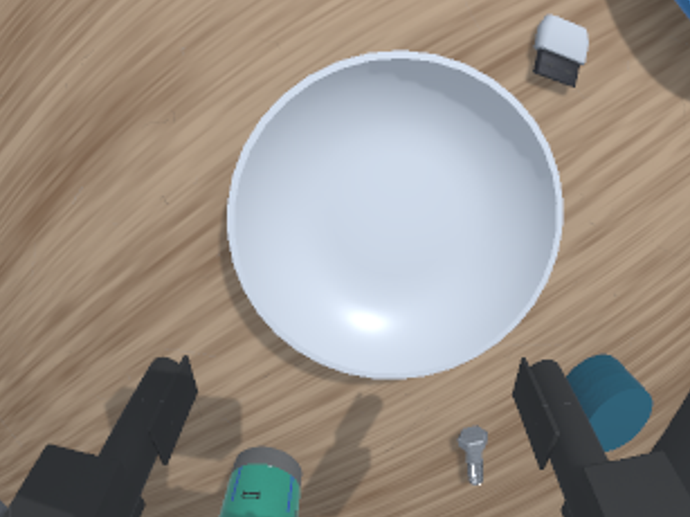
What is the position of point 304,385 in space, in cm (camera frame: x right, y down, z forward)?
(-2.2, 6.8, 22.6)

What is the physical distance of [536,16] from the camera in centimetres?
16.4

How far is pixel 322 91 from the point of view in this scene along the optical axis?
0.519ft

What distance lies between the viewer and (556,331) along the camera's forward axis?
21.5 centimetres

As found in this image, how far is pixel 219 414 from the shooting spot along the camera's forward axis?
0.768 feet

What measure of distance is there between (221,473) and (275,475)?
0.053m

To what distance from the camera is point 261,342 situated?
0.218 meters

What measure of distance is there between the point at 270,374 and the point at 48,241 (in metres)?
0.144

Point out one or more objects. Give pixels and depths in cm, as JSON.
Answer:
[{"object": "bowl", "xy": [394, 214], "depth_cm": 19.1}, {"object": "bolt", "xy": [473, 446], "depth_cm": 22.1}, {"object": "cylinder", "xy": [610, 398], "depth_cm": 18.7}, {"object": "plug", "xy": [560, 50], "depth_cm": 16.0}]

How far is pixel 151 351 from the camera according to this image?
22.1 cm

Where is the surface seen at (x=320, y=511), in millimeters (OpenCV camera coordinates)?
(-19, 172, 261)

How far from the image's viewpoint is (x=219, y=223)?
19.8 cm

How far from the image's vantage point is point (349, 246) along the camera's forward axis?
0.644 feet
